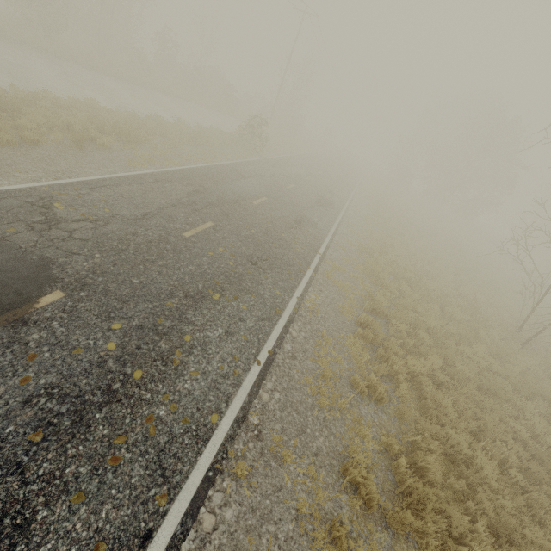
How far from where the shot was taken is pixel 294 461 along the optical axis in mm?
4504

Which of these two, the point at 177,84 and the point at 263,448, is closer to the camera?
the point at 263,448

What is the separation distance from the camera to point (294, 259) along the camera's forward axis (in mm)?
9789

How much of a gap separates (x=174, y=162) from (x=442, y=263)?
17.1m

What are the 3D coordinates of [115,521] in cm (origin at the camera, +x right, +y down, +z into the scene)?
(-177, 272, 305)

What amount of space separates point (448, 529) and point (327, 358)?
351 centimetres

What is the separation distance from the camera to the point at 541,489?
20.7 ft

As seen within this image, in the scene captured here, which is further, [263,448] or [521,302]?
[521,302]

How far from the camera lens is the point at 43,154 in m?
8.71

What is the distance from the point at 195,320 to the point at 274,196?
32.8 feet

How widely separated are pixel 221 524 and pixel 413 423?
4.94m

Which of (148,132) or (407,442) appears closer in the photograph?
(407,442)

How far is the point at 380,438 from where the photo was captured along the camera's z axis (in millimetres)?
5625

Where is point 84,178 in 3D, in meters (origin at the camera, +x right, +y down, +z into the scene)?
(-5.75, -2.92, 8.31)

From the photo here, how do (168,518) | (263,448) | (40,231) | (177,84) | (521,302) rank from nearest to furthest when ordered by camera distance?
(168,518)
(263,448)
(40,231)
(521,302)
(177,84)

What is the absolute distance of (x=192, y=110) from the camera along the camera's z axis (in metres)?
27.0

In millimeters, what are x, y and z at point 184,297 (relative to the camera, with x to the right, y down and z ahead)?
(-1990, 481, 6035)

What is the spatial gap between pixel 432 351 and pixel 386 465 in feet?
14.7

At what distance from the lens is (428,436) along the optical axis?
5.36 metres

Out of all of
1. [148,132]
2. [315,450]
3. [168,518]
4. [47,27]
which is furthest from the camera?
[47,27]

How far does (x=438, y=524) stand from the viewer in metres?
4.60
